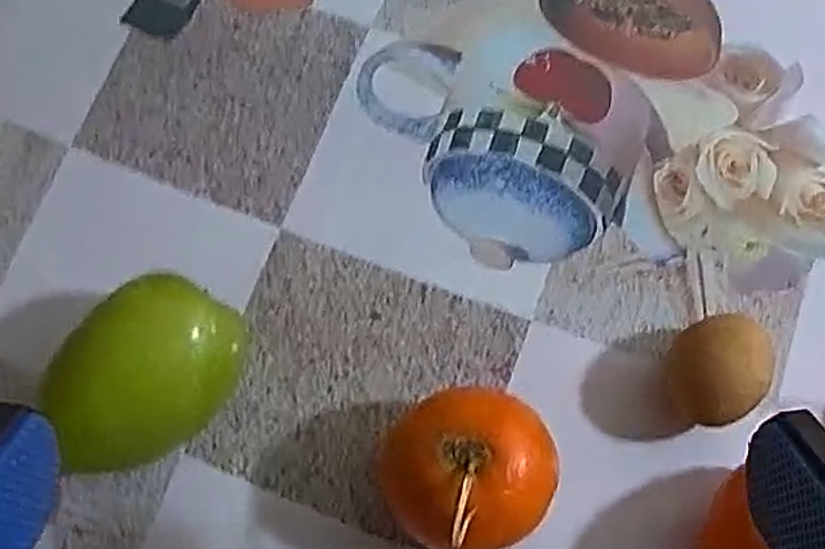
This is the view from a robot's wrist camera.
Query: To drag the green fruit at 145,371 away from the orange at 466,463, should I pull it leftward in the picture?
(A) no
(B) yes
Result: (B) yes
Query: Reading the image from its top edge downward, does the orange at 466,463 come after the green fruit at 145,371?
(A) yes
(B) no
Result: (A) yes
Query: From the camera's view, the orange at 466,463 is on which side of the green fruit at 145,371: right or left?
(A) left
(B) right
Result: (B) right
